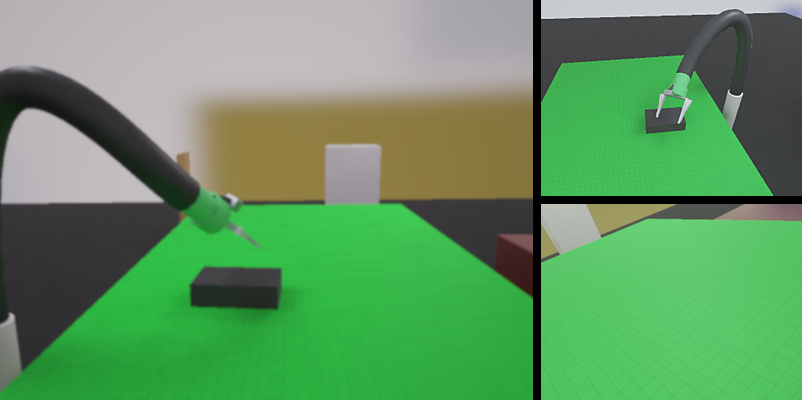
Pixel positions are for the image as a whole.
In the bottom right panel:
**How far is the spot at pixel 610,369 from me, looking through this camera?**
Roughly 11.4 in from the viewpoint.

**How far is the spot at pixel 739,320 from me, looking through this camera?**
Roughly 12.0 in from the viewpoint.

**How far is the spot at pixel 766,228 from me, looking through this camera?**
Roughly 23.9 in from the viewpoint.

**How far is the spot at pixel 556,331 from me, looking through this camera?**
Roughly 16.4 in from the viewpoint.

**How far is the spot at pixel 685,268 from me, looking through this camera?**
Roughly 20.4 in from the viewpoint.

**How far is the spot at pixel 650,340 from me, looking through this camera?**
Roughly 12.6 in from the viewpoint.

